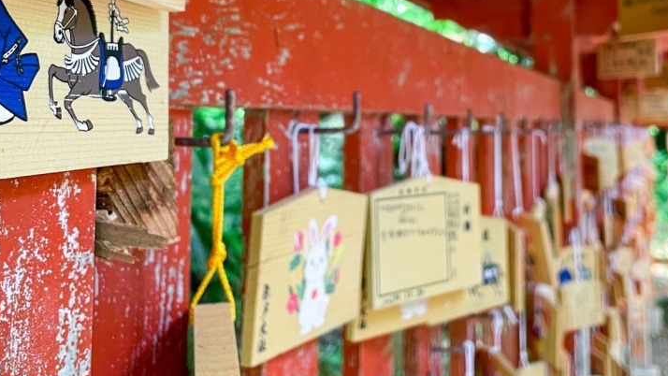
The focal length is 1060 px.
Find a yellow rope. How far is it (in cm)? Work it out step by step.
Pixel: (219, 178)
Endpoints: (193, 319), (234, 142)
Size in the image = √((234 - 193)² + (319 - 142)²) = 182 px
Real size ≈ 9.8 cm
Distance from the camera = focal length · real size / size in the image = 1060 · 9.8 / 182 = 57.1 cm
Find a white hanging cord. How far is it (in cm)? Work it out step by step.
Pixel: (499, 168)
Endpoints: (497, 121), (500, 215)
Size in the image = √((500 - 497)² + (215 - 121)²) = 94 px
Real size ≈ 11.1 cm
Distance from the camera = focal length · real size / size in the image = 1060 · 11.1 / 94 = 125.2 cm
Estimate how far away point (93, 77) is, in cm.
44.1
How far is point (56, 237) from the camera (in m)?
0.433
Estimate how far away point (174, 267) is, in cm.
60.3
